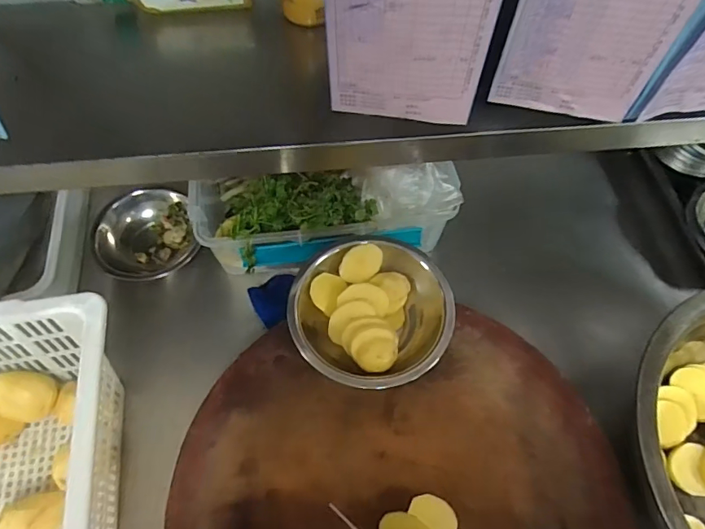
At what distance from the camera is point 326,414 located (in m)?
0.547

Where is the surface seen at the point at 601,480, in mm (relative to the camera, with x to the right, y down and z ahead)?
(271, 235, 521)

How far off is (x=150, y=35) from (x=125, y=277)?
0.344 metres

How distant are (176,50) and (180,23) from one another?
3.7 cm

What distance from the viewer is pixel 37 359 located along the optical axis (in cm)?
58.1

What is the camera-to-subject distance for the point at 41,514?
1.726 feet

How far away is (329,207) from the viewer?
2.106 feet

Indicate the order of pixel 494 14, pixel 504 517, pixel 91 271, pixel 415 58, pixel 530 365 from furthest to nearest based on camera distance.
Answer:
pixel 91 271 > pixel 530 365 > pixel 504 517 > pixel 415 58 > pixel 494 14

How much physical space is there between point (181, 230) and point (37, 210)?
0.682 feet

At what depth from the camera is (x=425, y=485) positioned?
1.693 ft

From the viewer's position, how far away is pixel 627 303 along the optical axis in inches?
29.25

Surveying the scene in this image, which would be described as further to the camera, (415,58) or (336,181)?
(336,181)

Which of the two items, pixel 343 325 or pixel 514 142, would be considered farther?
pixel 514 142

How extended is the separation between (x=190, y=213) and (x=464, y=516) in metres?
0.501

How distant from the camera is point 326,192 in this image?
25.28 inches

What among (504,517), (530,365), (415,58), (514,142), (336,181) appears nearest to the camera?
(415,58)

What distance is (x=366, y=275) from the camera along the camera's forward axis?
0.613 meters

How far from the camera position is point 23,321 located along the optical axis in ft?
1.729

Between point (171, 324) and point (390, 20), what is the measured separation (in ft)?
1.862

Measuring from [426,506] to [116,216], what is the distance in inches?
23.15

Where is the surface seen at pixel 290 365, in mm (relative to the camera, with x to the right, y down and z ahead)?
(-76, 123, 580)

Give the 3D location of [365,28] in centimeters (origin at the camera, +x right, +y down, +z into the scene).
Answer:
(1.1, -18.8, 38.1)
